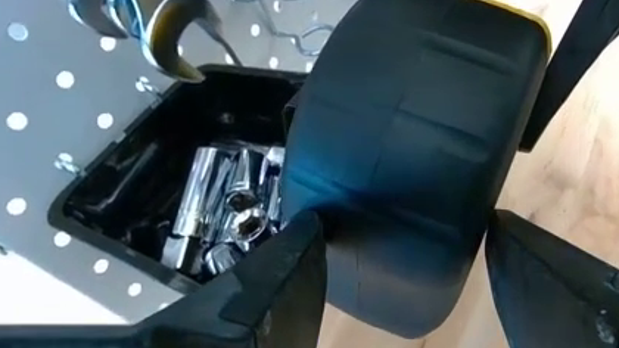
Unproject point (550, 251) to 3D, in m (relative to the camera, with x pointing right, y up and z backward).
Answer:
(0.041, -0.013, -0.078)

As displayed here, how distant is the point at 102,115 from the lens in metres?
0.23

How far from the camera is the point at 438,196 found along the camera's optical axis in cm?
9.2

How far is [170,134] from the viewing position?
24.7 cm

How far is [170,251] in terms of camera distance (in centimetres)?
21.3

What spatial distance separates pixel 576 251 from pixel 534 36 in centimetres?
4.3

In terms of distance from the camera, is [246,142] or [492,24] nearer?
[492,24]

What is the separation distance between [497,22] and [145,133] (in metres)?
0.19

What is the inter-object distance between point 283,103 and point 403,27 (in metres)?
0.13

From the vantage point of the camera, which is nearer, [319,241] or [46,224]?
[319,241]

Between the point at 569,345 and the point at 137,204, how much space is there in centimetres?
20.5

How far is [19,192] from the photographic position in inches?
8.40

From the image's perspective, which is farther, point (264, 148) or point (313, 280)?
point (264, 148)

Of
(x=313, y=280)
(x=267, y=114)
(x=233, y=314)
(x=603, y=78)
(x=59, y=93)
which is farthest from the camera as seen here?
(x=603, y=78)

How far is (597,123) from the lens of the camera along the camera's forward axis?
0.40 metres

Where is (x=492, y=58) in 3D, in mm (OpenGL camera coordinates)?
(36, 23, -90)

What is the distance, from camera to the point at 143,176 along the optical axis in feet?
0.79

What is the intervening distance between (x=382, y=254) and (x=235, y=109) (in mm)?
170

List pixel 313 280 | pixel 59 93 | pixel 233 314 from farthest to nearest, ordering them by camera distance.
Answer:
pixel 59 93 → pixel 313 280 → pixel 233 314

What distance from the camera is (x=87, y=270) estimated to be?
0.800 ft

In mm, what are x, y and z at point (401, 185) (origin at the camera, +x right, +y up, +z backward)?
(18, -2, -94)

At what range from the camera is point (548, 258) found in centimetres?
7.6

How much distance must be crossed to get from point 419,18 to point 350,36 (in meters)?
0.01
